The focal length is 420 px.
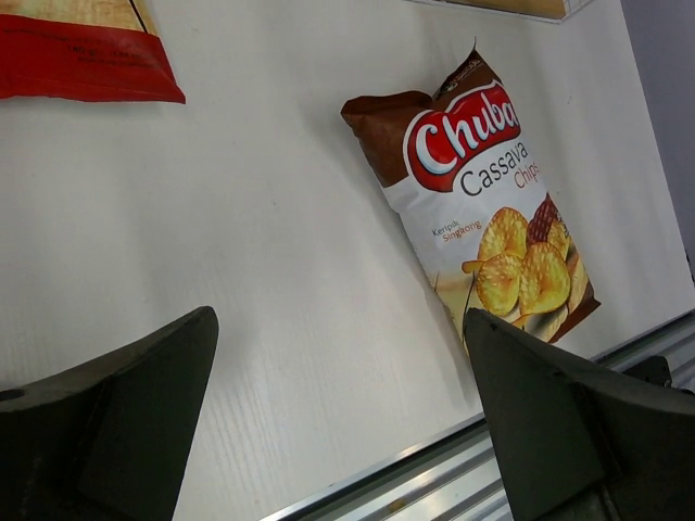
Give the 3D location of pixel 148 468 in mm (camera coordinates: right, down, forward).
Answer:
(-46, 47, 96)

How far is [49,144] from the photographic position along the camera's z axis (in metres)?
0.26

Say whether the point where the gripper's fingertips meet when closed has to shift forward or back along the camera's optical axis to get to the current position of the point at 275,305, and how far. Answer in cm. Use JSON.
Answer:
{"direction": "forward", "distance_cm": 15.9}

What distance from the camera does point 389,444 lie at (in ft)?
1.10

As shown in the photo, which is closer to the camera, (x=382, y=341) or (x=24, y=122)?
(x=24, y=122)

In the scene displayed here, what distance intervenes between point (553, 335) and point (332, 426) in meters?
0.20

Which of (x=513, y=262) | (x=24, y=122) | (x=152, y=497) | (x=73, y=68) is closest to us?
(x=152, y=497)

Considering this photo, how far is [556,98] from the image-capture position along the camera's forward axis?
0.50m

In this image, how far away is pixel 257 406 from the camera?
0.960 feet

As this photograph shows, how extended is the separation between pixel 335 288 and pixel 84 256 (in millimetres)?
170

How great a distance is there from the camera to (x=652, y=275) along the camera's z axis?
53.9 cm

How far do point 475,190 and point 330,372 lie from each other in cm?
17.2

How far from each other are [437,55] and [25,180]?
361mm

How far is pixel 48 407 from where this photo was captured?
0.211ft

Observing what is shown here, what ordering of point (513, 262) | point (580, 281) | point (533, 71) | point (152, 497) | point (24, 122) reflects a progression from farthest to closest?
point (533, 71), point (580, 281), point (513, 262), point (24, 122), point (152, 497)

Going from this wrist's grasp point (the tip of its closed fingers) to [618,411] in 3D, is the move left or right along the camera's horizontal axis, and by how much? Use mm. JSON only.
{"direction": "right", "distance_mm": 46}

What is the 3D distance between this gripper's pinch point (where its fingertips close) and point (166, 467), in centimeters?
7.0

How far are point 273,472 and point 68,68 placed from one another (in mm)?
277

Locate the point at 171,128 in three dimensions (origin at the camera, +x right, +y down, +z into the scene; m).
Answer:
(-0.123, -0.094, 0.291)

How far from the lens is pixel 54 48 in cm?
21.7

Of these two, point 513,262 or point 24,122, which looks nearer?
point 24,122

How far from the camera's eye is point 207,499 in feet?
0.89

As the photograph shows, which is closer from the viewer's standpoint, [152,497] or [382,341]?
[152,497]

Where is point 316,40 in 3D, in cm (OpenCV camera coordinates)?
(-2.8, -18.9, 35.5)

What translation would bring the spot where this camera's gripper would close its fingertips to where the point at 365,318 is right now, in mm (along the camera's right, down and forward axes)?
(15, 24, 191)

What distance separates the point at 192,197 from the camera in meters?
0.29

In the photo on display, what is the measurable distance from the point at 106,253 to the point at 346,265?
0.17 m
